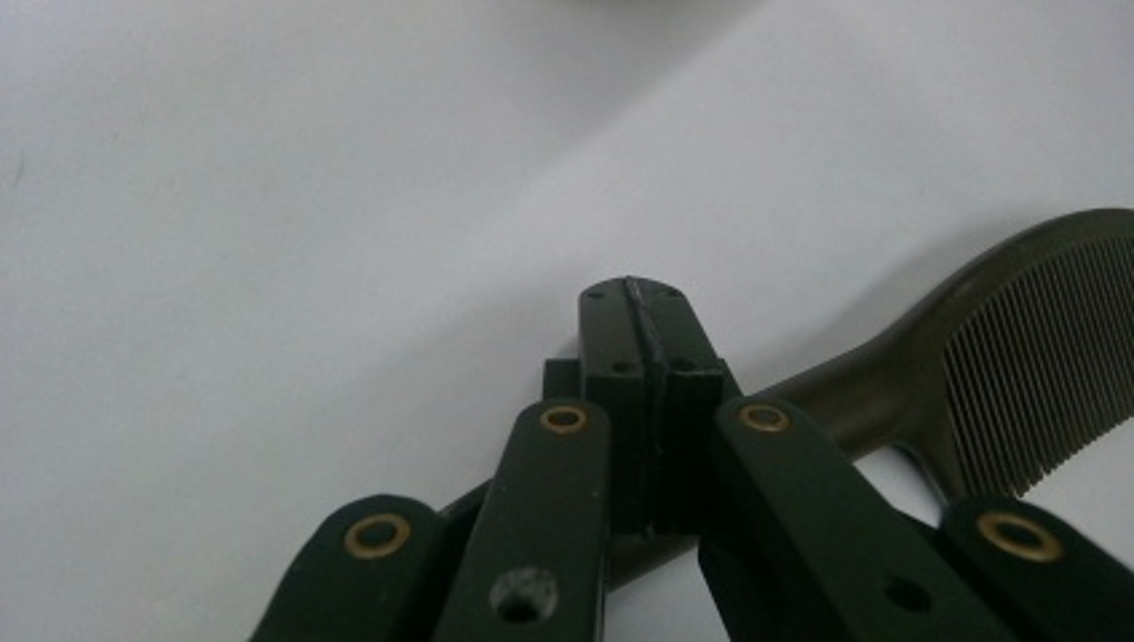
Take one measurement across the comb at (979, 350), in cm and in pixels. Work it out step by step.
Real size ≈ 4.3 cm
Endpoints: (940, 287), (1053, 466)
Apparent size = √((1053 − 940)² + (466 − 287)²) = 212 px
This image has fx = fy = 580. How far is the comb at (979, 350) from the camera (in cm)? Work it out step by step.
Depth = focal length × real size ÷ apparent size = 580 × 4.3 ÷ 212 = 11.8 cm
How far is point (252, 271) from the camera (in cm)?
10.2
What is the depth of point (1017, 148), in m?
0.17
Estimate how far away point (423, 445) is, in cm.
10.0
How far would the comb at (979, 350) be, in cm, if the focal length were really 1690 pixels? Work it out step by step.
Depth = focal length × real size ÷ apparent size = 1690 × 4.3 ÷ 212 = 34.3 cm
